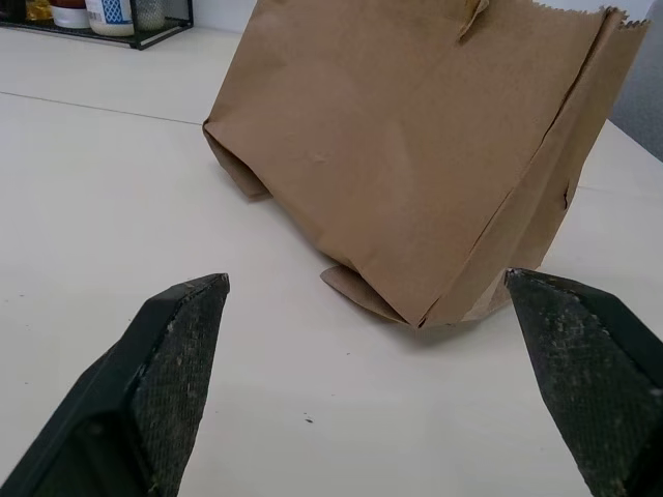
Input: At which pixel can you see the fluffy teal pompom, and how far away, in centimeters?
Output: The camera can't see the fluffy teal pompom from here.
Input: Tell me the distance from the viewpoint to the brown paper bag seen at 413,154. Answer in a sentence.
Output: The camera is 17.5 cm from the brown paper bag seen at 413,154.
